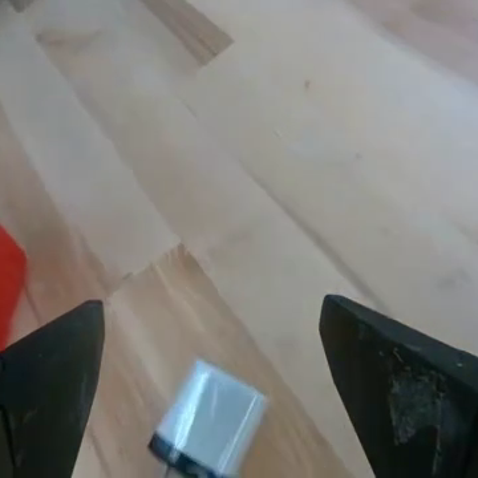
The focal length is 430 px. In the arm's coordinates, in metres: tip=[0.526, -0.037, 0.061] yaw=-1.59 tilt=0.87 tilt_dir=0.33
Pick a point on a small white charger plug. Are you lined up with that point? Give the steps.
Small white charger plug: at (209, 414)
Where the gripper would land if it went straight down: (269, 362)
Gap right in the image ≈ -0.016 m
Gap up in the image ≈ -0.019 m
Image right, in the arm's axes = (cos(yaw), sin(yaw)) = (cos(-1.59), sin(-1.59)) = (-0.019, -1.000)
Image up, in the arm's axes = (-sin(yaw), cos(yaw)) = (1.000, -0.019)
Move = gap right · image right + gap up · image up = -0.016 · (-0.019, -1.000) + (-0.019) · (1.000, -0.019) = (-0.019, 0.016) m
Target = tip + move = (0.526, -0.037) + (-0.019, 0.016) = (0.507, -0.021) m
Distance to move = √((-0.019)² + 0.016²) = 0.025 m
Lined up (within 0.02 m)? 0.025 ≥ 0.02, so no
